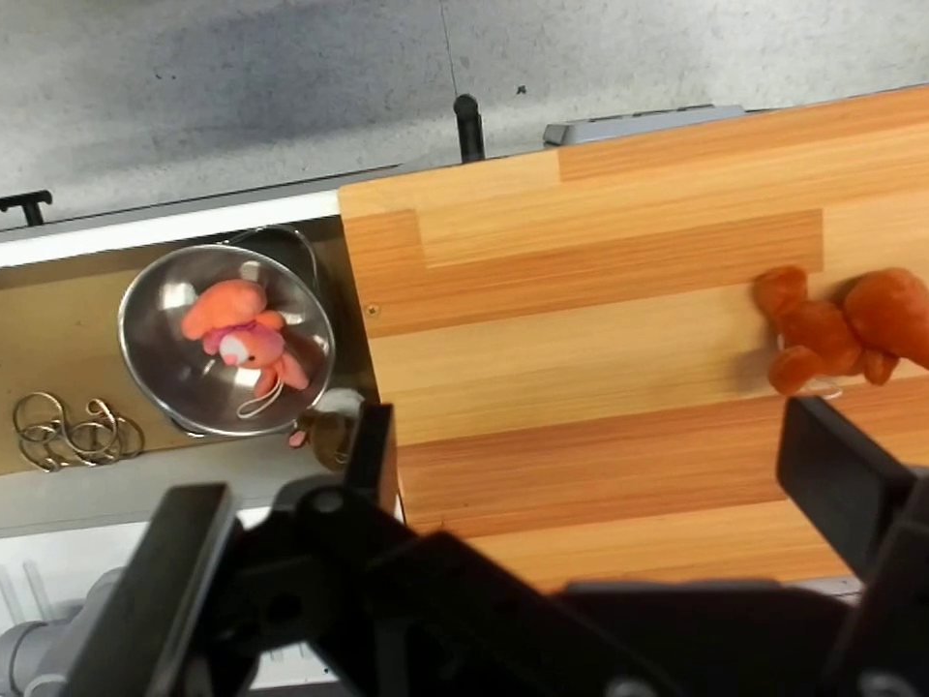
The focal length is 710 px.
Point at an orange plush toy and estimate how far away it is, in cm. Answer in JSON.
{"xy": [851, 337], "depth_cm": 31.5}
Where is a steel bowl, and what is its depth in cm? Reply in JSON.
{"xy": [193, 385], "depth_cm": 43.8}
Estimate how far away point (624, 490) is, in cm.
37.4
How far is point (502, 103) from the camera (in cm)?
90.2
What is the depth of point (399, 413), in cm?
36.9
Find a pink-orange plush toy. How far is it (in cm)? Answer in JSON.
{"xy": [227, 320], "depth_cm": 41.6}
